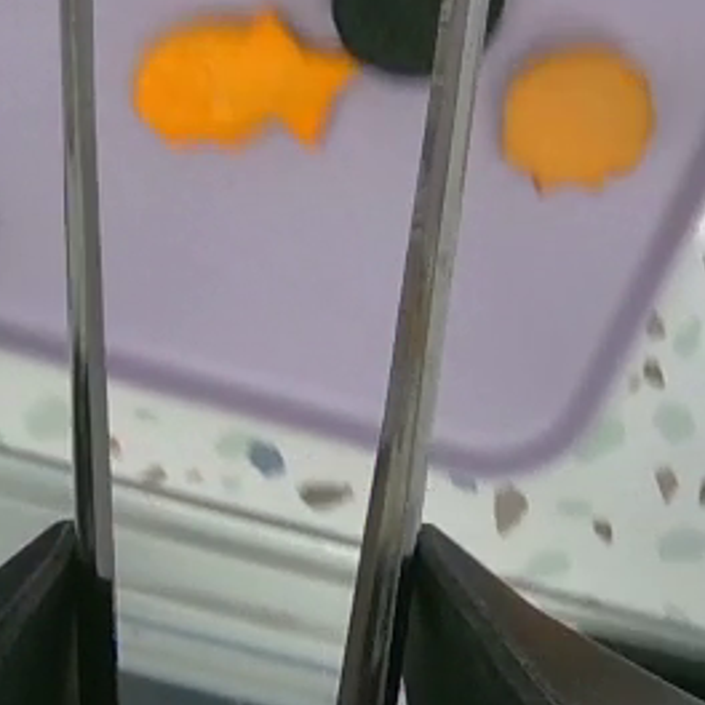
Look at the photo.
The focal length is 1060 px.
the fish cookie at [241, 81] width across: 4 cm
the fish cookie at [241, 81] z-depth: 29 cm
